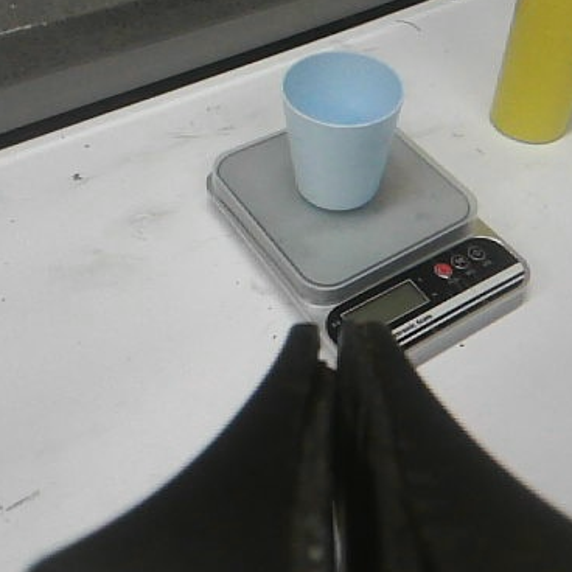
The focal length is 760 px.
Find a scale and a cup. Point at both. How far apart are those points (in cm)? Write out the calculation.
Scale: at (409, 261), depth ≈ 48.9 cm
Cup: at (344, 98), depth ≈ 50.0 cm
Offset in the image plane ≈ 11.4 cm
Depth offset = 50.0 - 48.9 = 1.1 cm
Straight-line distance = sqrt(offset in the image plane^2 + depth offset^2) = sqrt(11.4^2 + 1.1^2) = 11.5 cm
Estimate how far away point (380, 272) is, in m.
0.475
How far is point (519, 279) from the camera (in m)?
0.490
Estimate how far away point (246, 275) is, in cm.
50.8
